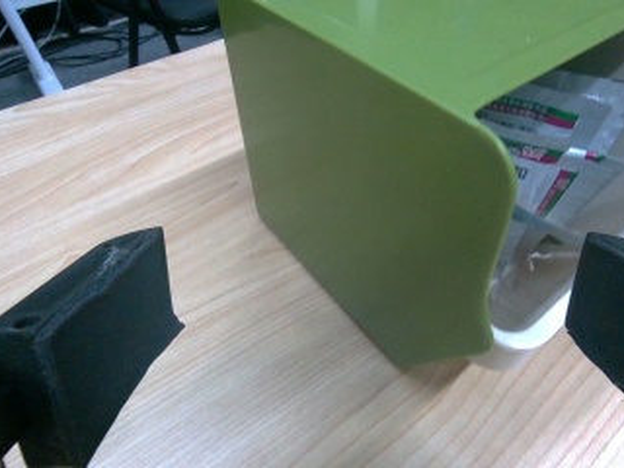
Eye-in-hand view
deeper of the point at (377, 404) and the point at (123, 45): point at (123, 45)
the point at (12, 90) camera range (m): 1.57
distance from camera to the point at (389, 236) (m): 0.14
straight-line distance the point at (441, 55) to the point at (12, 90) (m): 1.90
